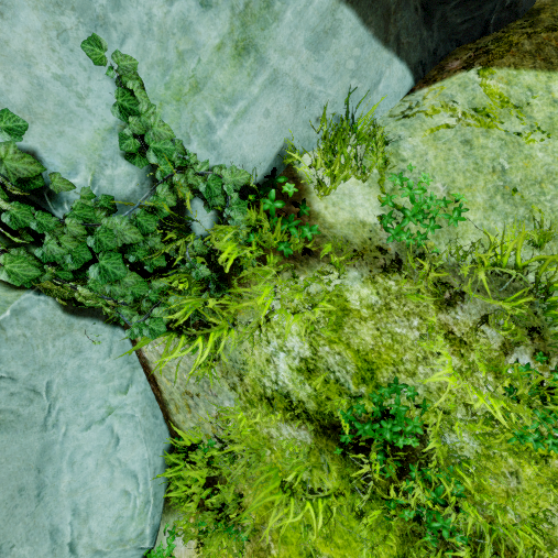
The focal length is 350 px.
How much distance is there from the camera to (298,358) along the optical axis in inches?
105

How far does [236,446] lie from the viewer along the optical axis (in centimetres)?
270

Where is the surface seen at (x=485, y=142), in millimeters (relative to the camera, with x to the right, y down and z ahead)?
(1500, -979, 2628)

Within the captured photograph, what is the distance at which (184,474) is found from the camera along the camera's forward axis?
2826mm

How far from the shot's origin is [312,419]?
9.01 ft

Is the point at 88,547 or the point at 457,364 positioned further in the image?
the point at 88,547

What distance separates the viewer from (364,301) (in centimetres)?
260

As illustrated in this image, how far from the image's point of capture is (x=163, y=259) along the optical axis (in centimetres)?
231

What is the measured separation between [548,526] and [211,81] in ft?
11.8

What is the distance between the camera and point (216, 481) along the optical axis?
3044mm

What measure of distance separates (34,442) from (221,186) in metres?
2.29

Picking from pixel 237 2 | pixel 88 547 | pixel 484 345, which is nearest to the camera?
pixel 237 2

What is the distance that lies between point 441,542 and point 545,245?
2.17 m

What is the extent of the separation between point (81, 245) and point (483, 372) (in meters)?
2.59

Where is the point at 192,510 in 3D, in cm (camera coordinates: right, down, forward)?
(-75, 199, 290)

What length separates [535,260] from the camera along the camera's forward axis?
222cm

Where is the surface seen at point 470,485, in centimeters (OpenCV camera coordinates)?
(124, 134, 221)

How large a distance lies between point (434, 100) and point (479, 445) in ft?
8.40

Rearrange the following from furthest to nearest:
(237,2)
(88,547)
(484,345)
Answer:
(88,547) > (484,345) > (237,2)

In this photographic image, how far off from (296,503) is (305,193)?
2452 mm

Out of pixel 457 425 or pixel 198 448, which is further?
pixel 198 448

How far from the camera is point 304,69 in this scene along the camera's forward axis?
2.49 meters

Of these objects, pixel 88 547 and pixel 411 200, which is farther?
pixel 88 547
